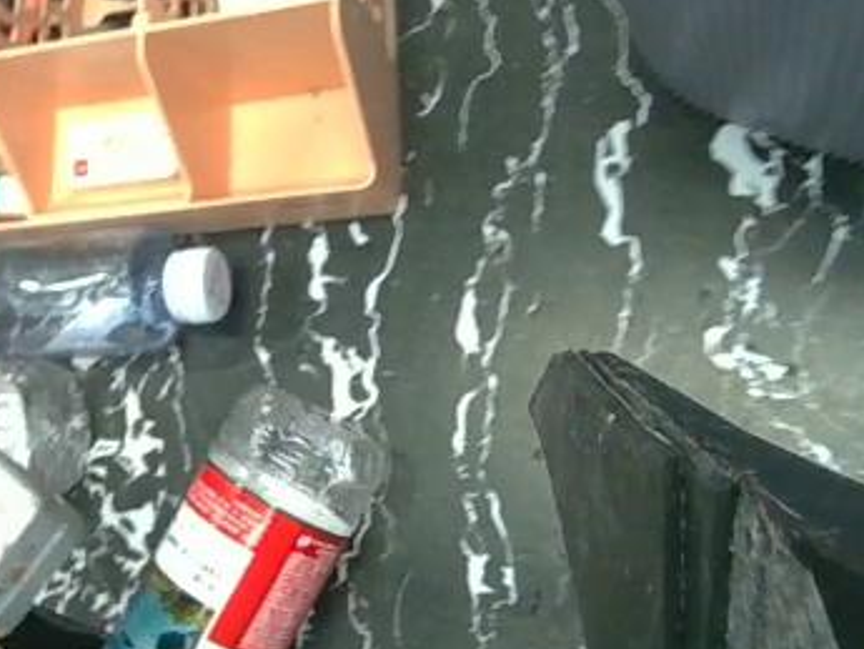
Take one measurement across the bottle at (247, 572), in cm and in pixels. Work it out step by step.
Real size ~ 6.0 cm
Endpoints: (169, 528), (311, 608)
Apparent size = sqrt((311 - 169)**2 + (608 - 528)**2) = 163 px
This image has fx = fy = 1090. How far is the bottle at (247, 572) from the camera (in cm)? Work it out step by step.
Distance = focal length * real size / apparent size = 1090 * 6.0 / 163 = 40.1 cm
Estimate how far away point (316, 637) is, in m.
0.45
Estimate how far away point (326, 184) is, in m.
0.49
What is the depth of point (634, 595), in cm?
11.3
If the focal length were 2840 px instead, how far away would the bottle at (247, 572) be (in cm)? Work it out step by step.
Distance = focal length * real size / apparent size = 2840 * 6.0 / 163 = 104.5 cm
